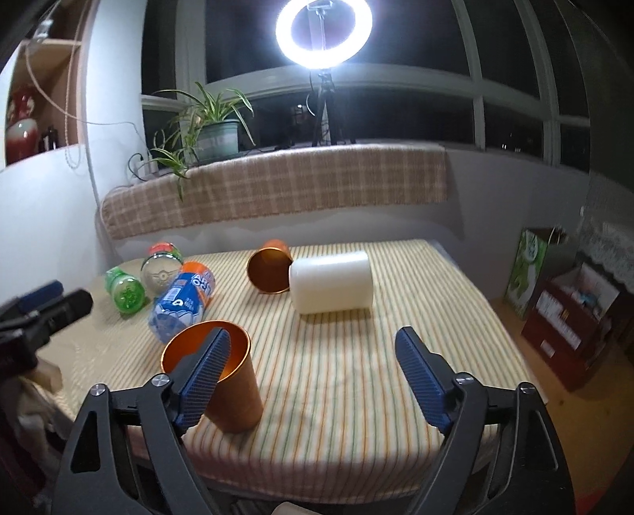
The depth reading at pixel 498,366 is 18.7cm.
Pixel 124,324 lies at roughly 29.6cm from the camera.
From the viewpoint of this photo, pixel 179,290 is 26.8cm away.
